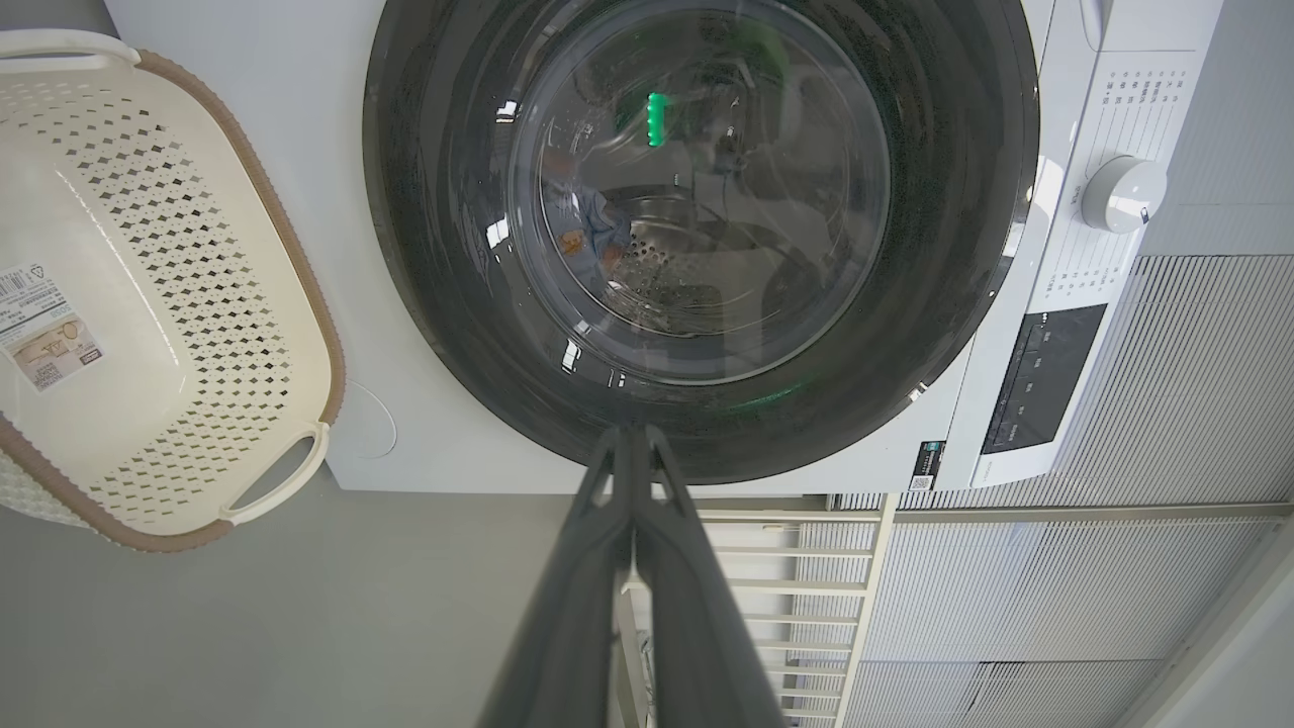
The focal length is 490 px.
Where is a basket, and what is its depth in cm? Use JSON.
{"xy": [173, 377], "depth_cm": 41.2}
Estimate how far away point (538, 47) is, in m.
0.332
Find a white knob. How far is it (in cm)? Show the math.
Pixel: (1129, 183)
Edges: (1115, 231), (1133, 157)
Size in the image = sqrt((1133 - 1115)**2 + (231 - 157)**2) = 76 px
Physical size ~ 4.9 cm
Distance = focal length * physical size / size in the image = 490 * 4.9 / 76 = 31.6 cm
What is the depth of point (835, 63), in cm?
32.8
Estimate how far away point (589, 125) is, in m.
0.375
